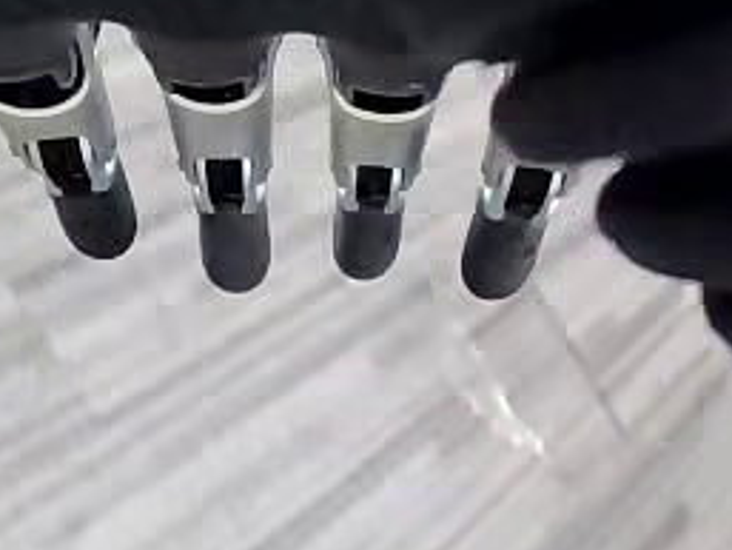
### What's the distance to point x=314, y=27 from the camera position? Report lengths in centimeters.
about 6.9 centimeters

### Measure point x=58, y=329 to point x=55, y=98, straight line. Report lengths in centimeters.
about 56.2 centimeters

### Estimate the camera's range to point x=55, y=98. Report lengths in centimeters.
about 10.2 centimeters

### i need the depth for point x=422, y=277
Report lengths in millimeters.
about 826 millimeters

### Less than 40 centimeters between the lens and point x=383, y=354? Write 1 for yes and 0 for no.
0

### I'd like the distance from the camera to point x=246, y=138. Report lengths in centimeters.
about 12.7 centimeters

